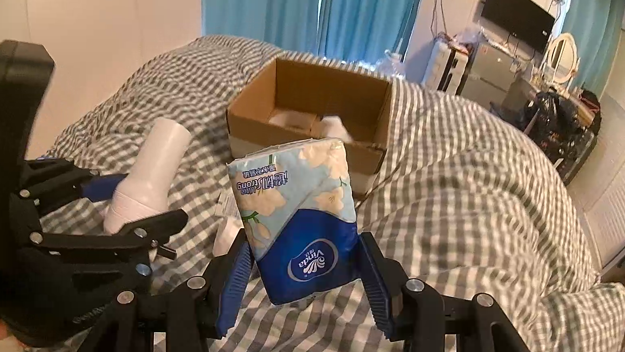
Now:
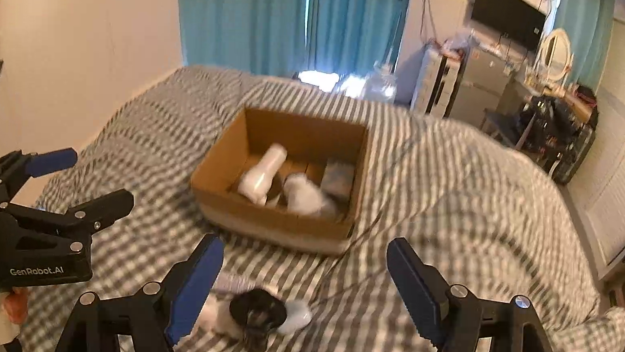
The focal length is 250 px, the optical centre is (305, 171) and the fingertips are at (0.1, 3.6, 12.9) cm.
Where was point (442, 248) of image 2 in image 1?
[461, 187]
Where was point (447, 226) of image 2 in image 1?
[463, 172]
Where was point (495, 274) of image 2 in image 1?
[510, 212]
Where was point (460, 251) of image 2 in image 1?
[477, 191]
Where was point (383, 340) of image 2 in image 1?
[418, 259]
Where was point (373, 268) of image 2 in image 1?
[396, 205]
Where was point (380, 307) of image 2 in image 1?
[411, 231]
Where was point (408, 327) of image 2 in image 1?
[441, 248]
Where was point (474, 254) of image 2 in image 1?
[490, 194]
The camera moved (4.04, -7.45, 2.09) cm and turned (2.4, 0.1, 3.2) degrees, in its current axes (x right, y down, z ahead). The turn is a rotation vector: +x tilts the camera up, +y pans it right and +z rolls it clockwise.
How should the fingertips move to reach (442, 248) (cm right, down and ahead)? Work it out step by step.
Match in image 1: (461, 187)
Lens distortion: too large to triangulate
Depth ≈ 27.0 cm
Right of the camera ≈ 17.3 cm
Down from the camera ≈ 9.6 cm
Offset = (right, down, depth) - fingertips = (17.3, 9.6, 27.0) - (0.1, 3.6, 12.9) = (17.2, 6.0, 14.1) cm
Between the fingers? no
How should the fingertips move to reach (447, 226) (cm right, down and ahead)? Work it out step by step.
Match in image 1: (463, 172)
Lens distortion: too large to triangulate
Depth ≈ 29.4 cm
Right of the camera ≈ 19.1 cm
Down from the camera ≈ 7.4 cm
Offset = (right, down, depth) - fingertips = (19.1, 7.4, 29.4) - (0.1, 3.6, 12.9) = (19.0, 3.8, 16.5) cm
Between the fingers? no
